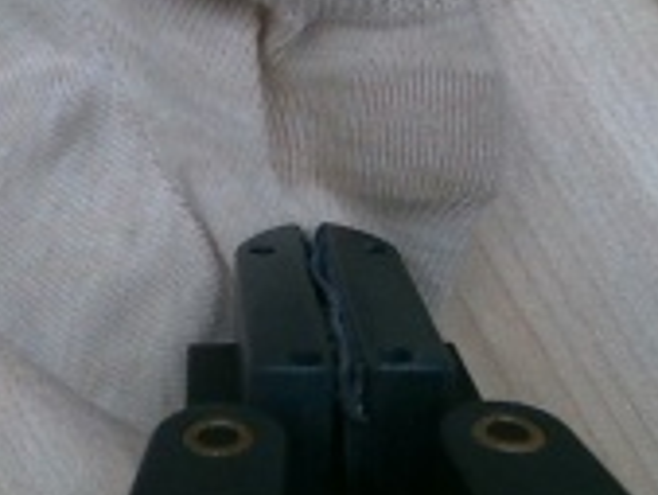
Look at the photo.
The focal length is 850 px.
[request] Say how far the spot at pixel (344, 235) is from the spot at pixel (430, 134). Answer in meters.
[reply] That's roughly 0.017 m.
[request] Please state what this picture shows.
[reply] The picture shows a black robotic gripper positioned in front of a pale knitted fabric item with a ribbed section, resting on a light surface.
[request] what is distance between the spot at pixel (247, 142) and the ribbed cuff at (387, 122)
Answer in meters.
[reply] About 0.017 m apart.
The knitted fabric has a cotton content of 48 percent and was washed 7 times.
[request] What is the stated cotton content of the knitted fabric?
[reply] The stated cotton content of the knitted fabric is 48 percent.
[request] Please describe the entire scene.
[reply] A black two-fingered gripper with brass-coloured ringed holes extends upward from the bottom of the view. Beyond it lies a rumpled, pale beige-grey knitted textile with a ribbed section. The textile rests on a light surface with faint lines.
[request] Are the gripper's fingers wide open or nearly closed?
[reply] Nearly closed
